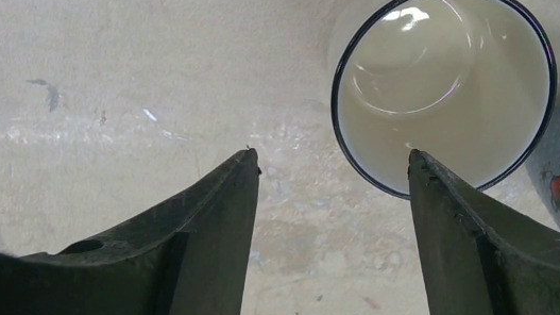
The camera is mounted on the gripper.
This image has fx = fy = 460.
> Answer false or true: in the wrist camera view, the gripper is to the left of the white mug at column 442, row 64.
True.
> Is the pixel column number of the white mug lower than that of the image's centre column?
No.
